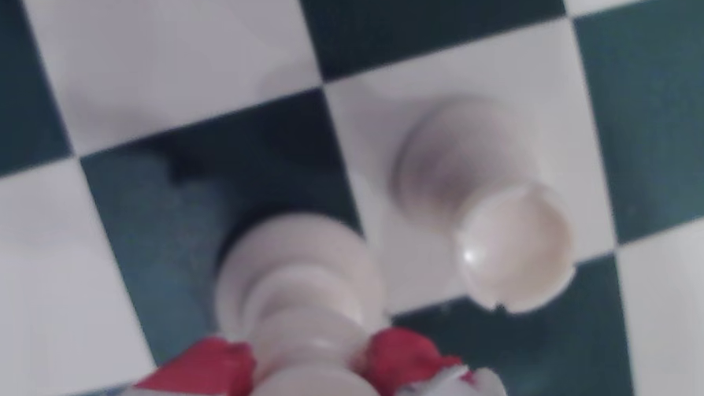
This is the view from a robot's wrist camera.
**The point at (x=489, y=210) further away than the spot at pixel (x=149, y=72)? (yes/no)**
no

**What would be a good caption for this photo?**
Gripper reaching for a pale chess piece

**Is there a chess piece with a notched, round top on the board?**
Yes, a pale rook with a notched, round top stands on the board.

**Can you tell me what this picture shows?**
A close view from above shows two pale chess pieces on a dark green and white checkered board, with red-tipped gripper fingers around one of them.

